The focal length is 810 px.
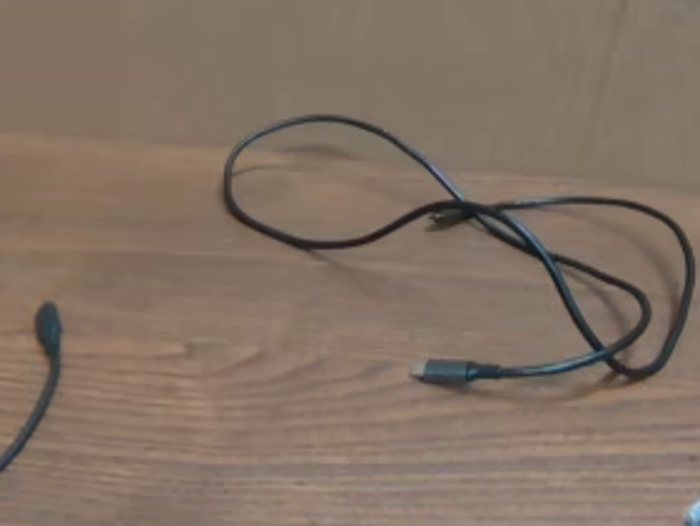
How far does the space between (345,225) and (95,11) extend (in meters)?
0.244

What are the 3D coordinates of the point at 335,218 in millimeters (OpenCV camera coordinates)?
(-10, -29, 533)

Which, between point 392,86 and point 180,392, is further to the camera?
point 392,86

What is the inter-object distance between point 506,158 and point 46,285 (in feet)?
1.159

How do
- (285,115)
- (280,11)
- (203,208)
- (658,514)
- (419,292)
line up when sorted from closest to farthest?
(658,514)
(419,292)
(203,208)
(280,11)
(285,115)

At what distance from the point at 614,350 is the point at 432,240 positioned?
0.140 m

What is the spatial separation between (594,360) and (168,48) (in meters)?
0.371

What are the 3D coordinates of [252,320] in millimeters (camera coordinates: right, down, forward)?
(-52, 30, 425)

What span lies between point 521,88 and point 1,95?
1.287 ft

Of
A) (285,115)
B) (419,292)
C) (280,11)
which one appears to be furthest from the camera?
(285,115)

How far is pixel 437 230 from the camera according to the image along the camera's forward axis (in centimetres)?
53.1

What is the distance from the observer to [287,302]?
0.442m

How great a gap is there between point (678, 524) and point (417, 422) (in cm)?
11.3

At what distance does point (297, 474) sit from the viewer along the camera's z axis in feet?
1.089

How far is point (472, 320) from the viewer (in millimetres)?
444

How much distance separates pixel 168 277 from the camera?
1.482ft

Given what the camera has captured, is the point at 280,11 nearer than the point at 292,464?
No

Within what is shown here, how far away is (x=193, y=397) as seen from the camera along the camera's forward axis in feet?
1.205

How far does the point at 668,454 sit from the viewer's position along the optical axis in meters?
0.365

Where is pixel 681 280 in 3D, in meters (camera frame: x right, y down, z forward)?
(0.201, 0.011, 0.503)

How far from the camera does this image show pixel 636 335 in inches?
17.22

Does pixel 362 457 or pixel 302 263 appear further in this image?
pixel 302 263

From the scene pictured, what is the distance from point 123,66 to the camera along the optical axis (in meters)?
0.593
